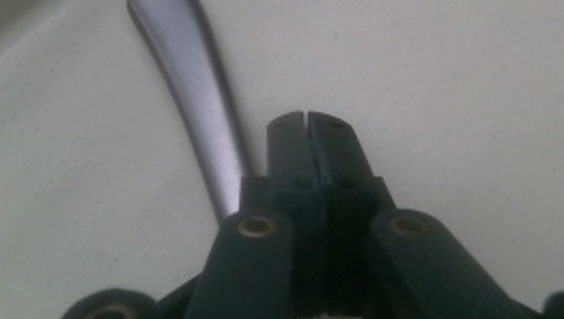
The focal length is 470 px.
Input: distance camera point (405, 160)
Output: About 12 centimetres
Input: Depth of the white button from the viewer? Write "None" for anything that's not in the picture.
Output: None
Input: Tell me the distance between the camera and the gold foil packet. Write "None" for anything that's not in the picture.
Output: None
